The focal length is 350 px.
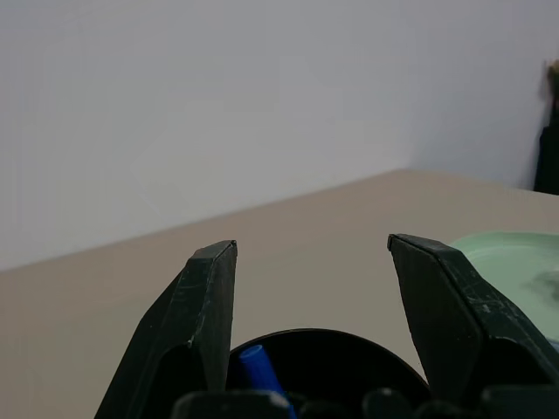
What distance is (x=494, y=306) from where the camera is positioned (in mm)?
64

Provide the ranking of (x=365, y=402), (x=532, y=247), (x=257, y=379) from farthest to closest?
(x=532, y=247)
(x=257, y=379)
(x=365, y=402)

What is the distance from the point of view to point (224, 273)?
0.276ft

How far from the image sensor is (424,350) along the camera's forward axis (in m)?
0.081

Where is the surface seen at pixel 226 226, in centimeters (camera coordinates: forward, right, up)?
(58.4, -9.1, -2.6)

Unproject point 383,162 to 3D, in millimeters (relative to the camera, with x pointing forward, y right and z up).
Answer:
(825, 244, 115)

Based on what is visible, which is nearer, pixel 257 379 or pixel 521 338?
pixel 521 338

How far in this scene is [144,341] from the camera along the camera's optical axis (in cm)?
6.1

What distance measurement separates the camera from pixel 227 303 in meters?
0.084

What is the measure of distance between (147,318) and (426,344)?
0.062 meters

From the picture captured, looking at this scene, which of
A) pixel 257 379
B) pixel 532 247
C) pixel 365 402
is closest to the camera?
pixel 365 402

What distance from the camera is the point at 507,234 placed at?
0.430 m

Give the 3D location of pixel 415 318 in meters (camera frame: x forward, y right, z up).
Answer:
(0.087, 0.034, -0.027)

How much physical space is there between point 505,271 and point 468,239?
0.209ft

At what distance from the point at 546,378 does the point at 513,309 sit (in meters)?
0.012

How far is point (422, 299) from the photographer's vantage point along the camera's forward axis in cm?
8.2

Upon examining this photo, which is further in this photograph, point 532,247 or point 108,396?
point 532,247

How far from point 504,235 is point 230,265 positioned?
0.449 metres

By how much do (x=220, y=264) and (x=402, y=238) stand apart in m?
0.054

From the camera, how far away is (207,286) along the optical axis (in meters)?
0.070

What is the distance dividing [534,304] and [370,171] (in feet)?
1.742

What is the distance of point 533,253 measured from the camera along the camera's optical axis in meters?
0.402
